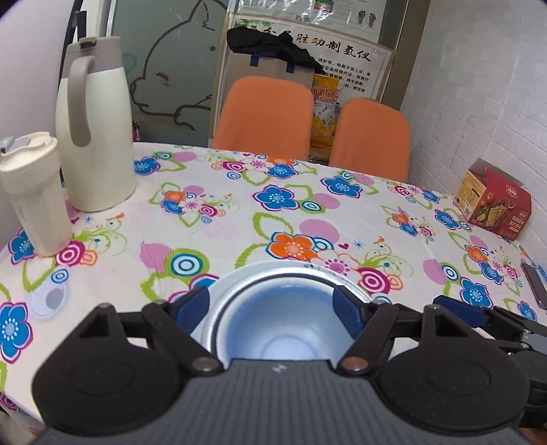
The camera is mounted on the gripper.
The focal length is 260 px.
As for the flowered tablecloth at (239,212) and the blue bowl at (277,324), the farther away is the flowered tablecloth.
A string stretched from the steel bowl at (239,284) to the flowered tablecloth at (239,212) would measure 7.9 inches.
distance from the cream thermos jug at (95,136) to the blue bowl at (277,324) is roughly 12.6 inches
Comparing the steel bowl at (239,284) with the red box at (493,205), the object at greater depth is the red box.
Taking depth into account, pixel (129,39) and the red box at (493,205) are 75.2 inches apart.
